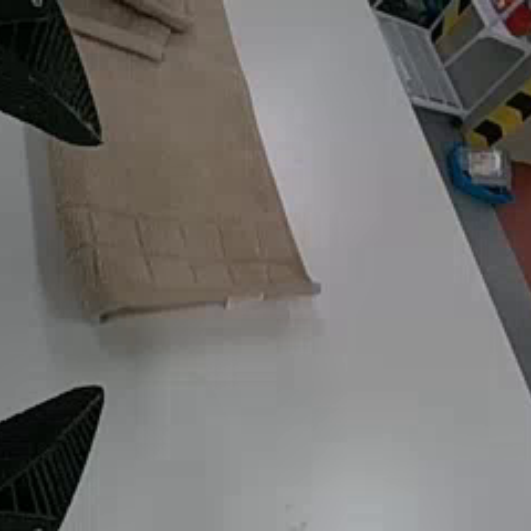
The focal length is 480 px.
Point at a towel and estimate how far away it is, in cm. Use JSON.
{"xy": [182, 200], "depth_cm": 32.8}
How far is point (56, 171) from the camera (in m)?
0.296
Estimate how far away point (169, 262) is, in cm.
29.7
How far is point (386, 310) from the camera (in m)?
0.401
